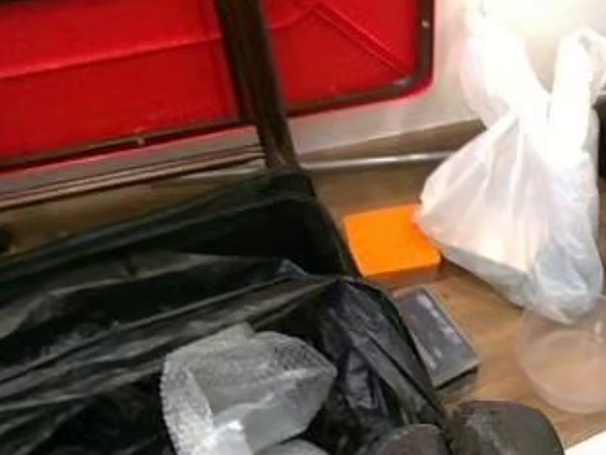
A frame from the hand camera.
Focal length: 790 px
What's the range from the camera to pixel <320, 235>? 83 cm
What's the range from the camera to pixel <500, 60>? 102 cm
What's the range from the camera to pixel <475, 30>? 105 cm
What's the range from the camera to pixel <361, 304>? 76 cm
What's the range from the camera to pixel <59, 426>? 76 cm
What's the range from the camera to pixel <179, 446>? 70 cm
